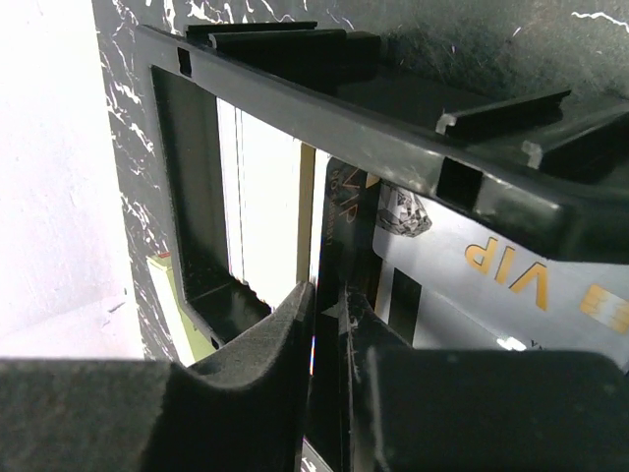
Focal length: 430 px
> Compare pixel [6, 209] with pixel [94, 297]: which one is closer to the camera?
Pixel [6, 209] is closer.
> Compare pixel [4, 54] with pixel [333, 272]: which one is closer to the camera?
Pixel [333, 272] is closer.
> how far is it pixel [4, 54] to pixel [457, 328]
approx 17.6 inches
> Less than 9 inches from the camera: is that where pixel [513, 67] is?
Yes.
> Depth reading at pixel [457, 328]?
Roughly 5.2 inches from the viewpoint.
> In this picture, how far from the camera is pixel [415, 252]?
Estimated at 5.3 inches.
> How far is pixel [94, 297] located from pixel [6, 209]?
8.2 inches or so.
